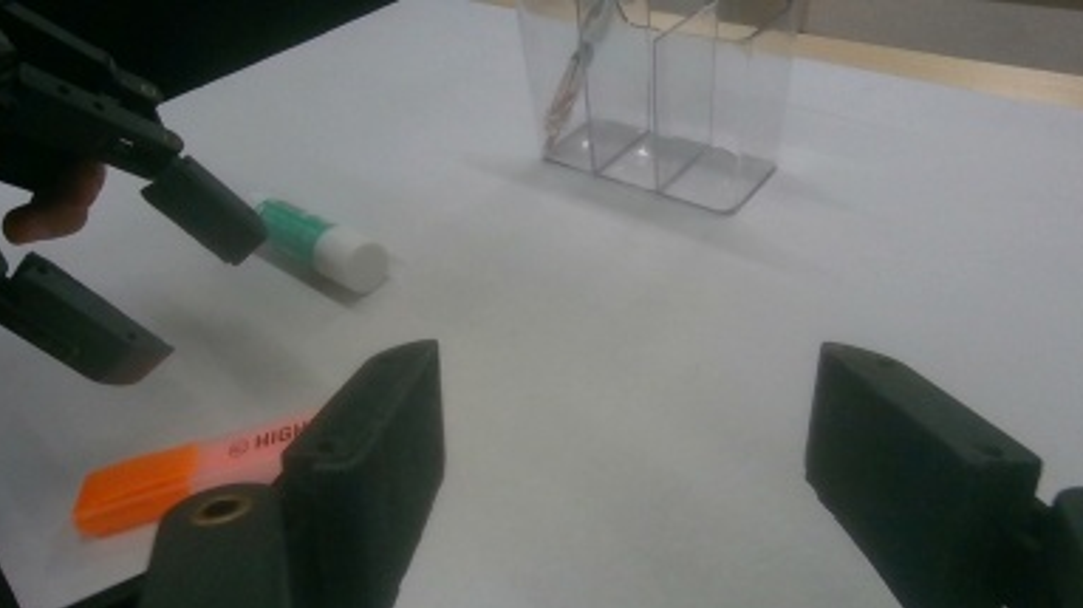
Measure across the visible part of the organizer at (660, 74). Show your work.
True span ~ 13.1 cm
Edge pixels: (535, 106), (784, 106)
Span in pixels = 784 - 535 = 249 px
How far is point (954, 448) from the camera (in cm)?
6.8
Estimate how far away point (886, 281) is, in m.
0.266
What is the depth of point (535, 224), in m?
0.323
